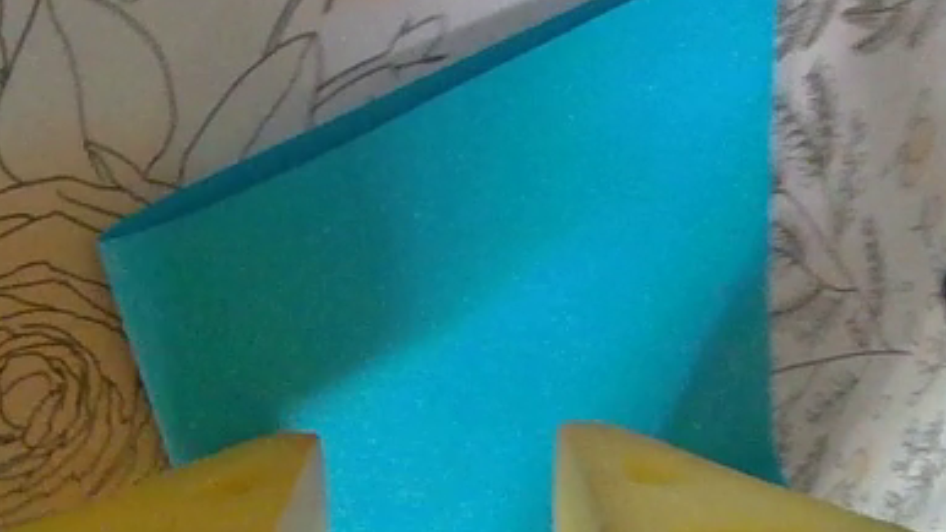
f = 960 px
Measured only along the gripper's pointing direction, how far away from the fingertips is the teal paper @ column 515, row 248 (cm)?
2.7
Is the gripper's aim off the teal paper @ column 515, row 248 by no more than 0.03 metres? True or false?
True
